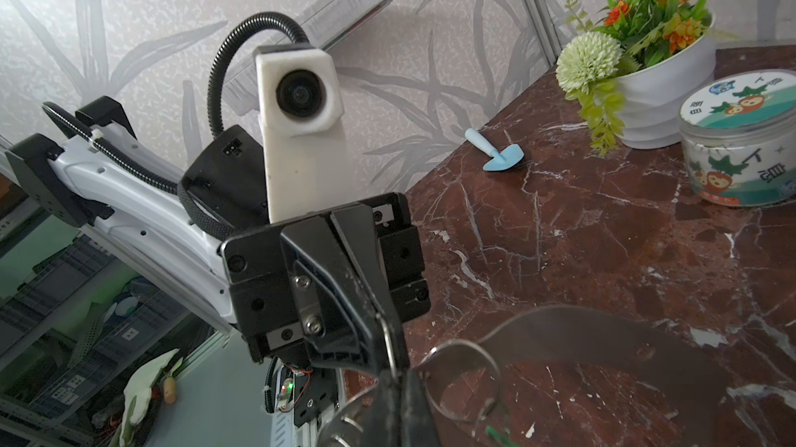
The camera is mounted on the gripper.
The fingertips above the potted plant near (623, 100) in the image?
no
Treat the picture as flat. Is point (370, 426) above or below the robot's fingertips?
below
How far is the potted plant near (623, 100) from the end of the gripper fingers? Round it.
15 in
